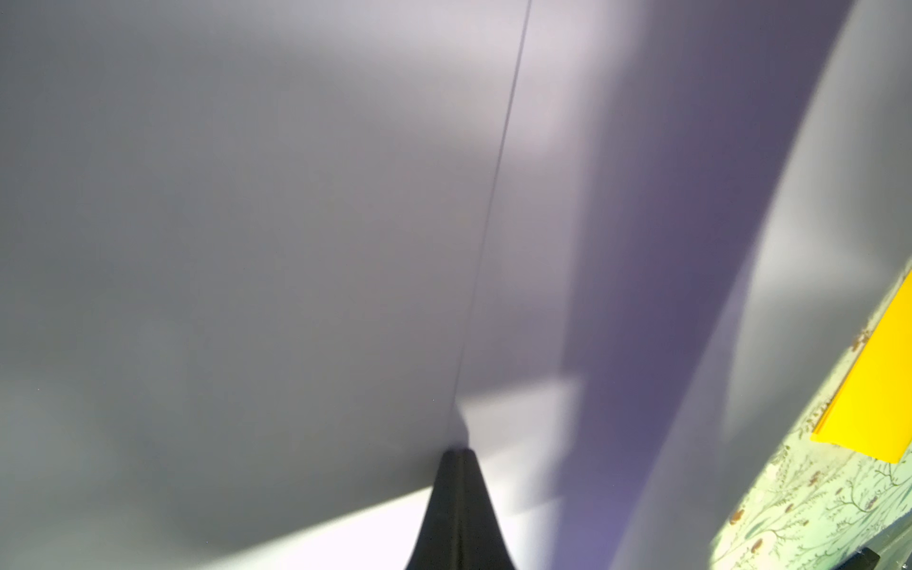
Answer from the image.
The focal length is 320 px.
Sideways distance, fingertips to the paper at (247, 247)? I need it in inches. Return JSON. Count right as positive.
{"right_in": -1.5}

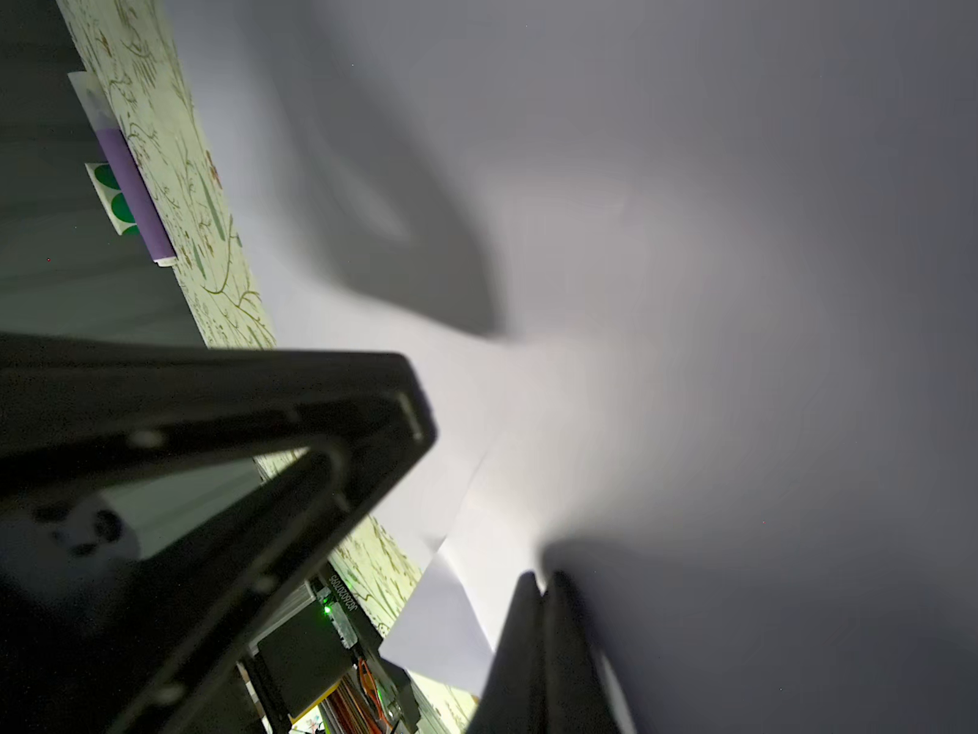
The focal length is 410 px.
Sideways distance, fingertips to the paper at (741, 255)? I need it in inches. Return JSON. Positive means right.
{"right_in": 0.8}

